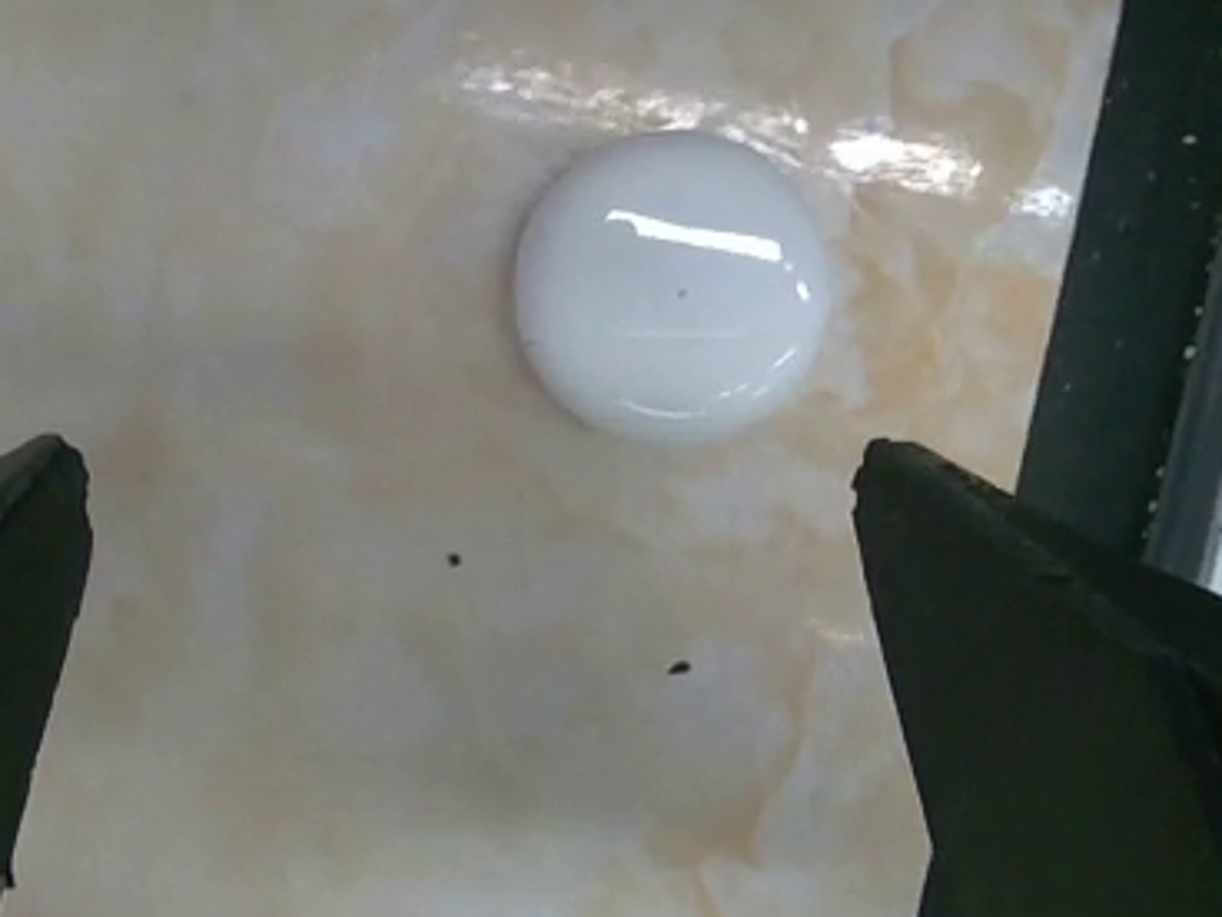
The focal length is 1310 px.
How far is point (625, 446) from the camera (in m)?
0.217
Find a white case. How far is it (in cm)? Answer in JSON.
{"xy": [675, 287], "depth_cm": 20.3}
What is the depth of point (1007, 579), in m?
0.105
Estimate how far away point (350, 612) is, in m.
0.218
